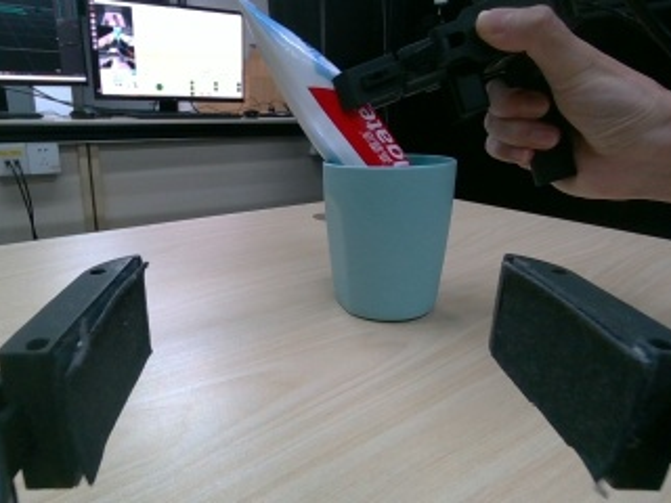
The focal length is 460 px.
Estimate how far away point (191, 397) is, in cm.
22.3
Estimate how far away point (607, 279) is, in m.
0.386
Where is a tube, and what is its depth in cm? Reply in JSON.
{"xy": [351, 137], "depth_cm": 29.2}
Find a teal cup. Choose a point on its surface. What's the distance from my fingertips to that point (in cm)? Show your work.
Where the fingertips would meet: pixel (313, 282), depth ≈ 11.4 cm
Teal cup: pixel (386, 204), depth ≈ 26.7 cm
Ahead = object depth − fingertip depth = 26.7 − 11.4 = 15.3 cm
Right of the fingertips ≈ 5.6 cm
Down from the fingertips ≈ -3.5 cm
Total distance = √(ahead² + right² + down²) = √(15.3² + 5.6² + (-3.5)²) = 16.7 cm
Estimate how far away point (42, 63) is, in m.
1.562
